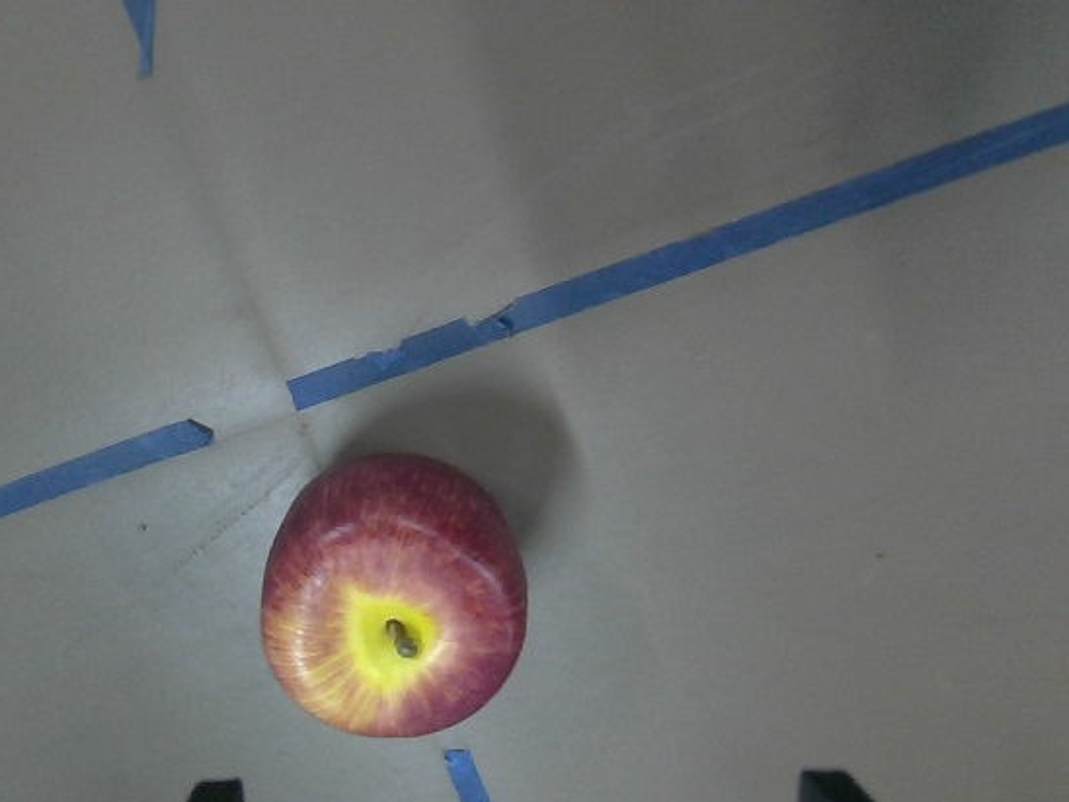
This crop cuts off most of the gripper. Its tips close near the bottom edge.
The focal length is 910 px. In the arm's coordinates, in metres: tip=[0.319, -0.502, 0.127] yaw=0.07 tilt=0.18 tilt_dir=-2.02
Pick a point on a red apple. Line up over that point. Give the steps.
Red apple: pixel (395, 584)
Where the gripper would land: (520, 610)
Offset right in the image ≈ -0.031 m
Offset up in the image ≈ 0.010 m
Image right, in the arm's axes = (cos(yaw), sin(yaw)) = (cos(0.07), sin(0.07)) = (0.998, 0.070)
Image up, in the arm's axes = (-sin(yaw), cos(yaw)) = (-0.070, 0.998)
Move = offset right · image right + offset up · image up = -0.031 · (0.998, 0.070) + 0.010 · (-0.070, 0.998) = (-0.032, 0.008) m
Goal = tip + move = (0.319, -0.502) + (-0.032, 0.008) = (0.287, -0.494) m
Length of the move = √((-0.032)² + 0.008²) = 0.033 m
Lined up already (within 0.02 m)? 0.033 ≥ 0.02, so no
